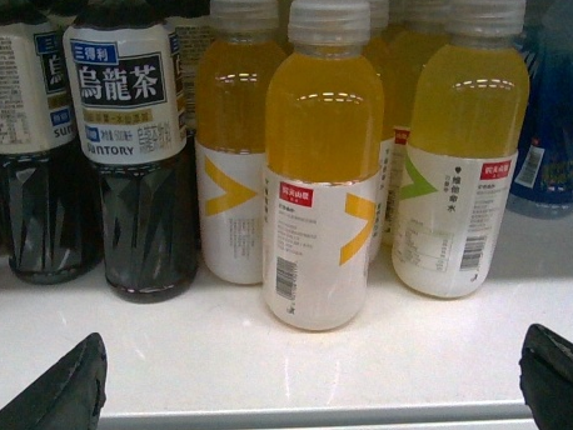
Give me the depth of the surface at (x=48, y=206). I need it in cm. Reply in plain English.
The surface at (x=48, y=206) lies at roughly 31.5 cm from the camera.
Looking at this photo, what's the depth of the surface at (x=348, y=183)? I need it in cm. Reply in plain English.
The range from the camera to the surface at (x=348, y=183) is 26.0 cm.
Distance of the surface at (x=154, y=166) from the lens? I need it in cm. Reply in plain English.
The camera is separated from the surface at (x=154, y=166) by 28.7 cm.
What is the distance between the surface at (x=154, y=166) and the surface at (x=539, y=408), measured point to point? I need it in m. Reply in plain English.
The 3D distance between the surface at (x=154, y=166) and the surface at (x=539, y=408) comes to 0.238 m.
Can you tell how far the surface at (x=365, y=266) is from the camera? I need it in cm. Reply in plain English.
Measured from the camera, the surface at (x=365, y=266) is 30.1 cm away.
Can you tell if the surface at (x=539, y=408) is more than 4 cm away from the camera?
Yes
